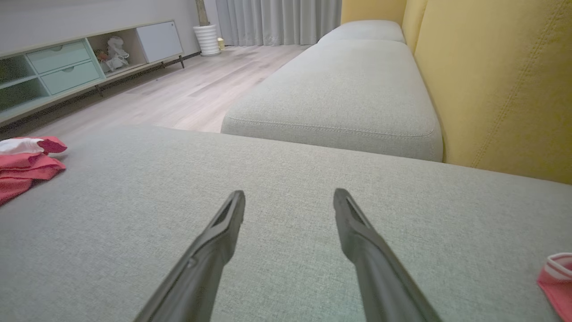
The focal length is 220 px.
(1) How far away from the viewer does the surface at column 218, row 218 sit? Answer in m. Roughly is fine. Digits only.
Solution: 0.09
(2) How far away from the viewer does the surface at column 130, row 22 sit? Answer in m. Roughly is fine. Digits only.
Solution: 2.28
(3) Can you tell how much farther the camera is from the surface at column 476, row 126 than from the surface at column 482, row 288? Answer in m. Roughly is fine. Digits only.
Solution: 0.23
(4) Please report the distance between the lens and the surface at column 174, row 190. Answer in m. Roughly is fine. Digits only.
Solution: 0.29
